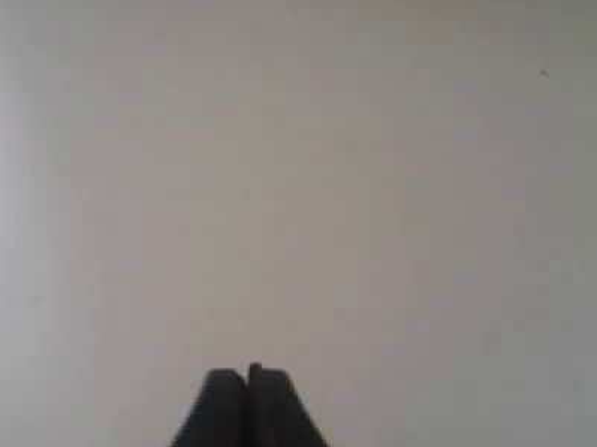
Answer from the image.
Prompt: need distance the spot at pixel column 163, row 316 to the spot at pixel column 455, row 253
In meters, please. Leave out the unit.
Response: 0.120

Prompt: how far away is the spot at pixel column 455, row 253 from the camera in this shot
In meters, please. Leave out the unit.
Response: 0.306

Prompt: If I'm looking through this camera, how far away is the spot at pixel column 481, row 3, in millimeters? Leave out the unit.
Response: 445

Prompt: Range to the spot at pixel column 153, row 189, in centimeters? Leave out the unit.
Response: 32.6

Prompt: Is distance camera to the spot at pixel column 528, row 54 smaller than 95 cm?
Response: yes

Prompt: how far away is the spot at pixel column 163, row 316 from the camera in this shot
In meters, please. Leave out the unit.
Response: 0.276

